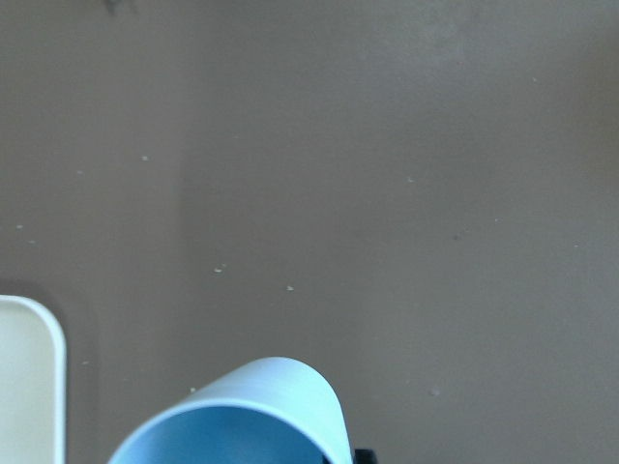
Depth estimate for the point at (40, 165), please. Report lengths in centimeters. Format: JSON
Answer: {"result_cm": 28.8}
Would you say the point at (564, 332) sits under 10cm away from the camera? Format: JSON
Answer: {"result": false}
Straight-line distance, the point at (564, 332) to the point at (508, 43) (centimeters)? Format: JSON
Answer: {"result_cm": 17.2}
